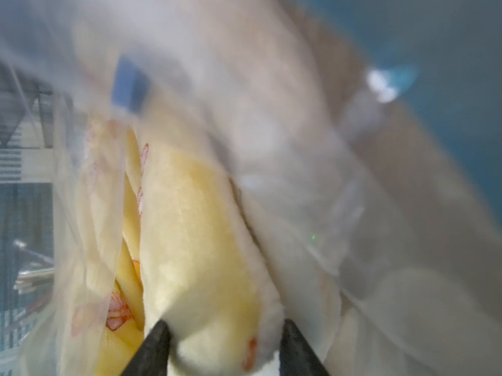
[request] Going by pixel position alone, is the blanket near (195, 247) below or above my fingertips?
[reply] Above
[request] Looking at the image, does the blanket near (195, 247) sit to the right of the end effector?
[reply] Nope
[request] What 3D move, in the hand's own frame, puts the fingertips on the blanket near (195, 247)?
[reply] Left 1.1 cm / up 3.1 cm / forward 0.9 cm
